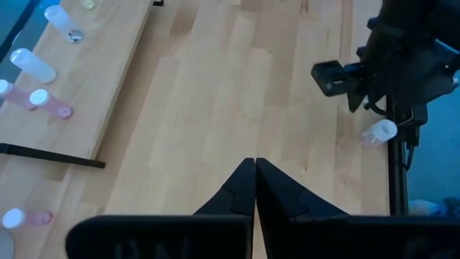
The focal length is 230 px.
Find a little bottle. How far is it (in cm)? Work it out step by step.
Position in the image: (382, 132)
Edges: (362, 143), (394, 124)
Size in pixels = √((394 - 362)² + (143 - 124)²) = 37 px
Actual size ≈ 6.3 cm
Distance = focal length × actual size / size in pixels = 230 × 6.3 / 37 = 39.2 cm
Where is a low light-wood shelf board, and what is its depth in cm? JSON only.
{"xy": [90, 63], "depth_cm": 44.7}
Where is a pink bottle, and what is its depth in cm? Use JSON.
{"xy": [42, 99], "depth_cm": 35.0}
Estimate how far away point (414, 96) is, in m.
0.292
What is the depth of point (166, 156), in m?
0.427
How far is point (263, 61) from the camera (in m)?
0.495
